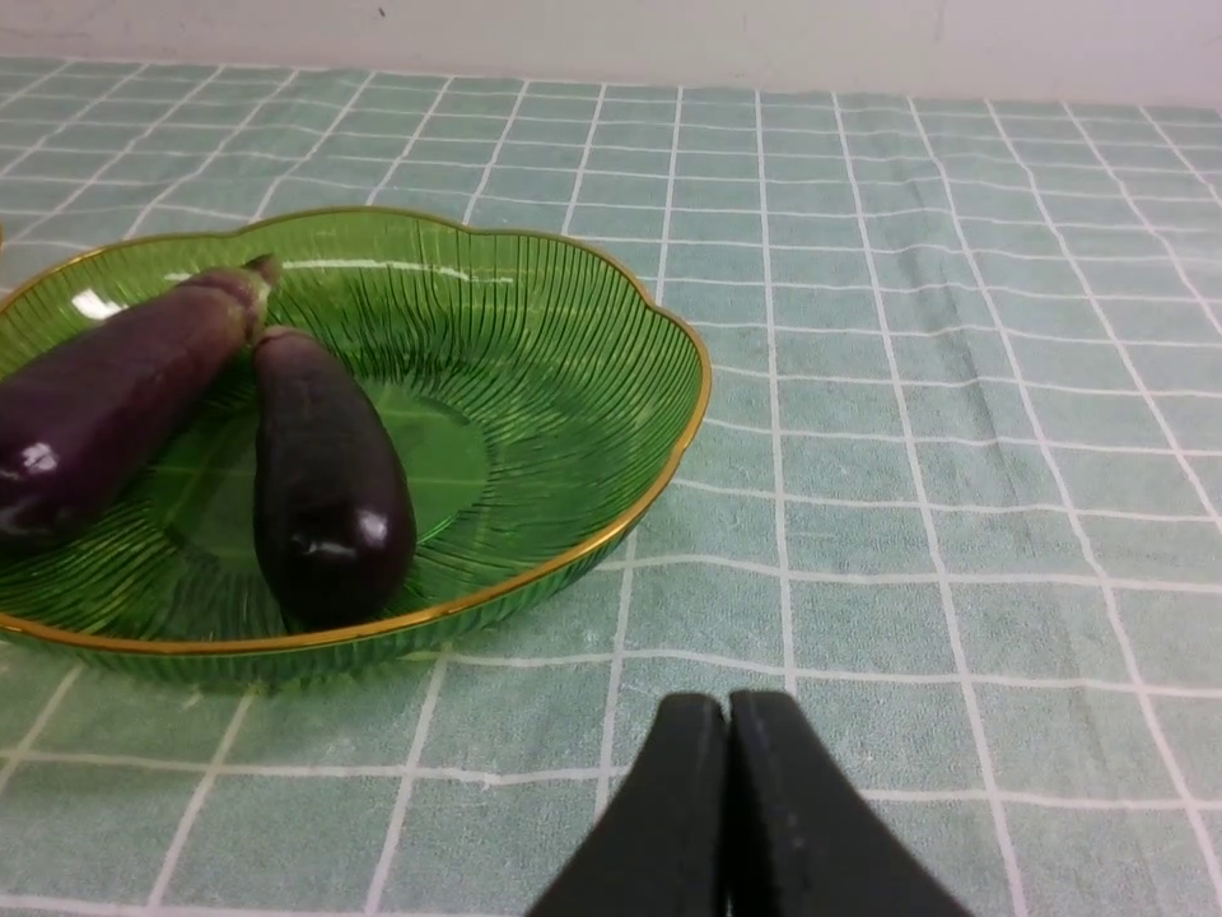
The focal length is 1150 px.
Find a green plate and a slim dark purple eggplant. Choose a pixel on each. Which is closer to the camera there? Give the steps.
Green plate: at (521, 361), depth ≈ 43.6 cm
Slim dark purple eggplant: at (57, 434), depth ≈ 32.5 cm
Compare the depths: 32.5 < 43.6
Answer: slim dark purple eggplant
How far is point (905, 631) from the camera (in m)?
0.327
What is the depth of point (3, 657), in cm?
30.9
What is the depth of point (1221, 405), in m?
0.432
